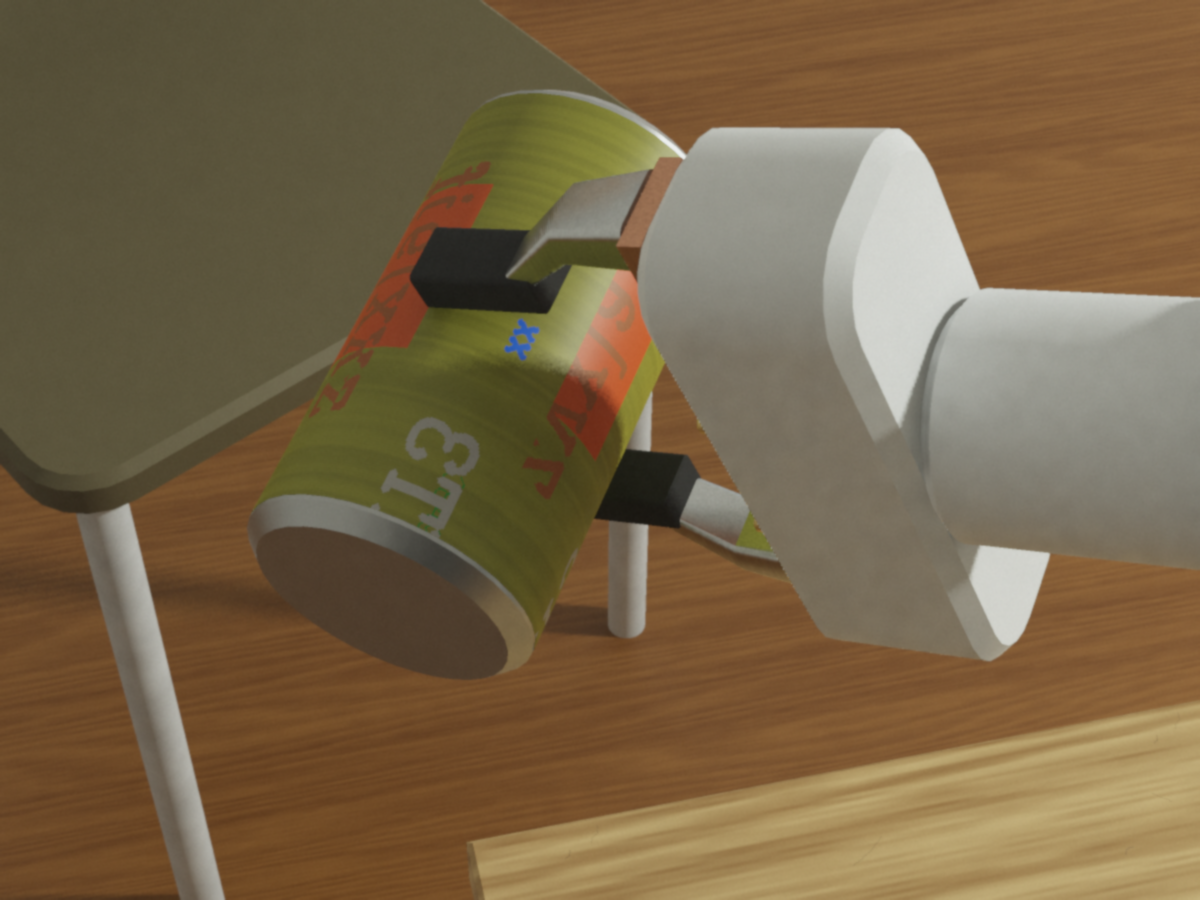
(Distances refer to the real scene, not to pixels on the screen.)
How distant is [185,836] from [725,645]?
447 mm

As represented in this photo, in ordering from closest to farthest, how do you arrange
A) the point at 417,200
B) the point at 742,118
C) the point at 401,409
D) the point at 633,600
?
the point at 401,409 → the point at 417,200 → the point at 633,600 → the point at 742,118

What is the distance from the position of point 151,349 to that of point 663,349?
2.705ft

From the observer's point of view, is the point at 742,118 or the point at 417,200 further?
the point at 742,118

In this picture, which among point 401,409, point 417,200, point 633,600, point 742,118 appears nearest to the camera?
point 401,409

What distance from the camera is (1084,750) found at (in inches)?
31.09

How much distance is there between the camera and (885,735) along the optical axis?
5.136ft

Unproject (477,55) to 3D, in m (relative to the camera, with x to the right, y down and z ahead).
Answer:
(-0.077, -0.248, 1.357)

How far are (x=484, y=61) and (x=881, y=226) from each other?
3.277 ft

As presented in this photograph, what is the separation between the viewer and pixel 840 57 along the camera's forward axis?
2102 millimetres

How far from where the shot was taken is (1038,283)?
188.7 cm

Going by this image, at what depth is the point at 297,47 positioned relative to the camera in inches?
53.62

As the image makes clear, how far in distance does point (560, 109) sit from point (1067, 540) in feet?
0.510

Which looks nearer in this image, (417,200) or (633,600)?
(417,200)

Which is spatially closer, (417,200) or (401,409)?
(401,409)

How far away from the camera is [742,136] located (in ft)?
1.316

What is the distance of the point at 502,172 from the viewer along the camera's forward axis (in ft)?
1.550

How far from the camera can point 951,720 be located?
157.5 cm

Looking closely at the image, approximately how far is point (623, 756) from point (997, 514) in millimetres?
1171

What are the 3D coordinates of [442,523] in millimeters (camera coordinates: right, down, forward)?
(-31, 15, 429)

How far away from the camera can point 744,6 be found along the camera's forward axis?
2158 millimetres

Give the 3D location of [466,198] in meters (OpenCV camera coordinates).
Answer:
(-0.029, -0.055, 0.472)

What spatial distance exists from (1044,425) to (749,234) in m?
0.064
